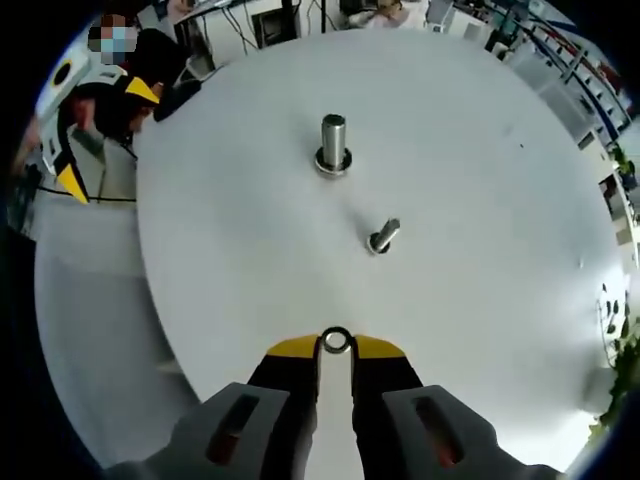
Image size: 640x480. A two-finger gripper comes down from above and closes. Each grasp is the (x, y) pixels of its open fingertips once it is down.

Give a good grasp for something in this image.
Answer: [[366, 262], [399, 215]]

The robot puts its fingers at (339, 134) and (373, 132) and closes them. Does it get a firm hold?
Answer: No

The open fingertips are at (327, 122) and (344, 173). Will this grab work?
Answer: Yes

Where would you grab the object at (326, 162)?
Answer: [[309, 145], [356, 148]]

